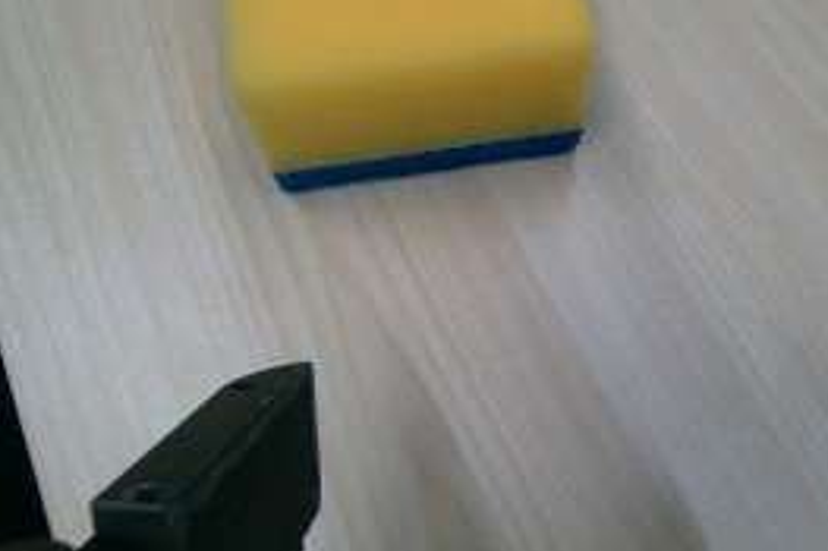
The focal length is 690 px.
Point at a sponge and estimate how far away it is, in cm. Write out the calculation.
Pixel: (414, 73)
Edges: (231, 81), (587, 81)
Size in the image = 587 - 231 = 356 px
Physical size ~ 6.7 cm
Distance = focal length * physical size / size in the image = 690 * 6.7 / 356 = 13.0 cm
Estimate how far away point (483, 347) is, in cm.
14.2
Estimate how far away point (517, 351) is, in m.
0.142
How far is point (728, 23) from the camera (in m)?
0.172
